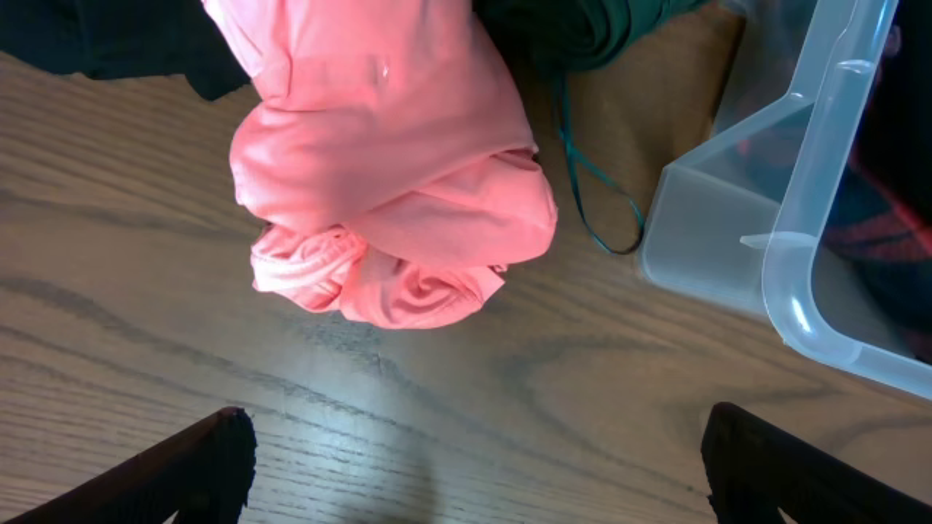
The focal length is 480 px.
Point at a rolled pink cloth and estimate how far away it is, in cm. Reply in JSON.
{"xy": [393, 160], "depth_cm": 20.8}
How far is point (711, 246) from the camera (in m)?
0.279
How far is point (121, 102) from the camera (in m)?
0.238
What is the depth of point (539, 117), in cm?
26.7
